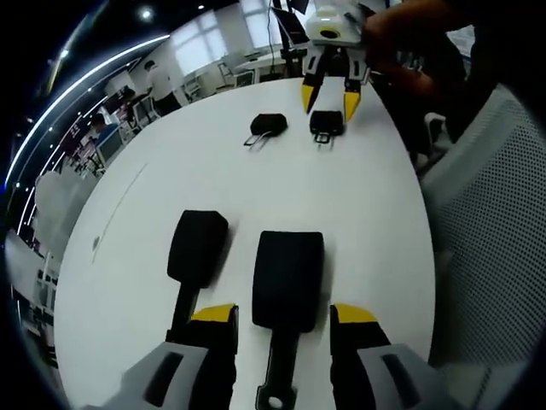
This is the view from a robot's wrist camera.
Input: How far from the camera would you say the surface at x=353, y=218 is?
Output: Somewhere near 16.3 cm.
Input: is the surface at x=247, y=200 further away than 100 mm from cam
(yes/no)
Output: Yes.
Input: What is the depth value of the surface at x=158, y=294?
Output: The surface at x=158, y=294 sits about 15.5 cm away.
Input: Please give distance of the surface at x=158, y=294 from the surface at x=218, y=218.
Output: About 11.5 cm apart.
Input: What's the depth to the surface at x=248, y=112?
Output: Close to 34.4 cm.
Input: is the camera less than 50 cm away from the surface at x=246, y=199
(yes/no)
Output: Yes.
